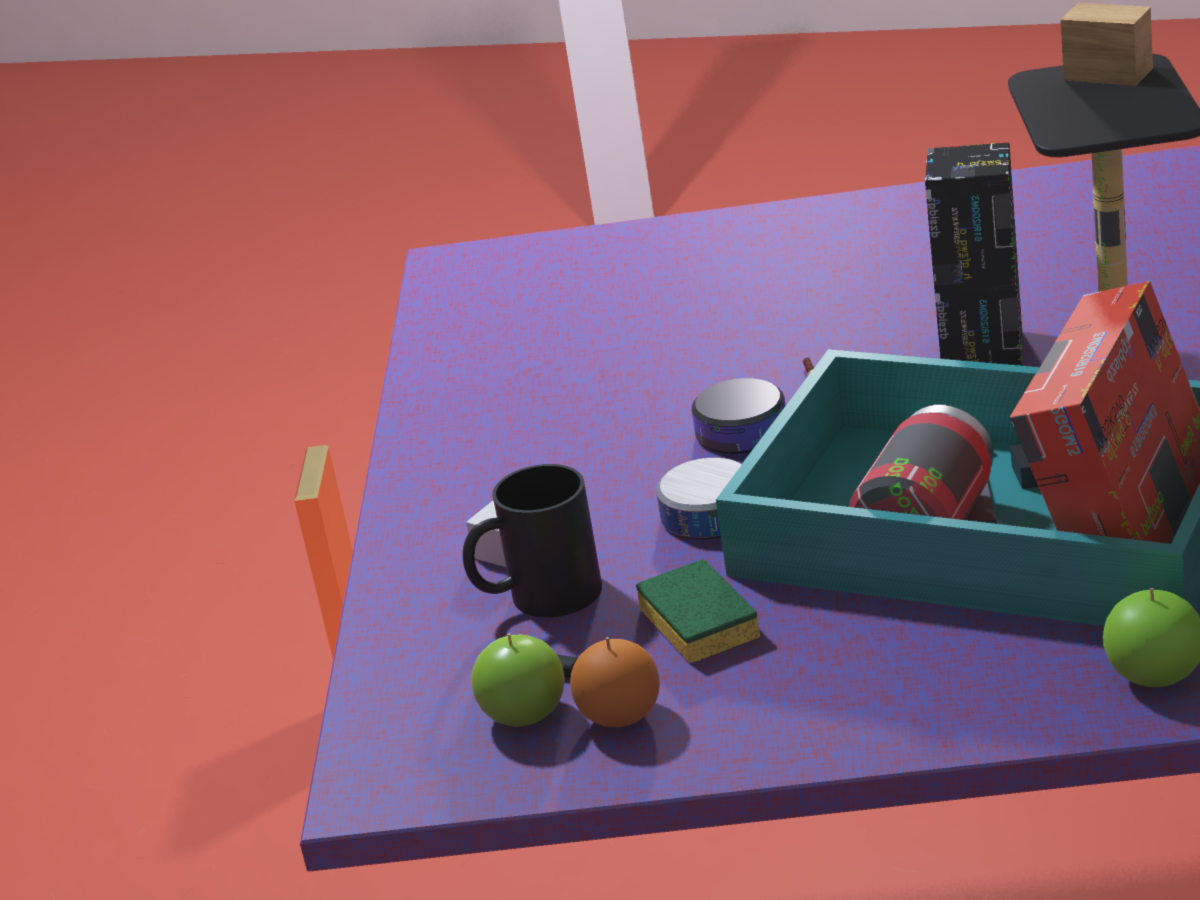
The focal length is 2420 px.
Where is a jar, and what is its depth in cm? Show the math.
Location: (930, 466)
Edges: (885, 446), (976, 500)
Size in the image = √((976 - 885)² + (500 - 446)²) = 106 px
Real size ≈ 8.5 cm
Depth = focal length · real size / size in the image = 2420 · 8.5 / 106 = 194.1 cm
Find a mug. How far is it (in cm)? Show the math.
Location: (541, 542)
Edges: (515, 471), (540, 616)
Size in the image = √((540 - 515)² + (616 - 471)²) = 147 px
Real size ≈ 12.1 cm
Depth = focal length · real size / size in the image = 2420 · 12.1 / 147 = 199.2 cm
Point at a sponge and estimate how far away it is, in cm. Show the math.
Location: (698, 610)
Edges: (656, 626), (739, 594)
Size in the image = √((739 - 656)² + (626 - 594)²) = 89 px
Real size ≈ 7.1 cm
Depth = focal length · real size / size in the image = 2420 · 7.1 / 89 = 193.1 cm
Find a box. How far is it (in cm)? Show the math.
Location: (974, 253)
Edges: (932, 259), (1016, 253)
Size in the image = √((1016 - 932)² + (259 - 253)²) = 84 px
Real size ≈ 7.5 cm
Depth = focal length · real size / size in the image = 2420 · 7.5 / 84 = 216.1 cm
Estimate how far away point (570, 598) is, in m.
1.98
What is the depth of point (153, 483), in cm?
414.1
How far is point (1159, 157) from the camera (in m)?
2.59
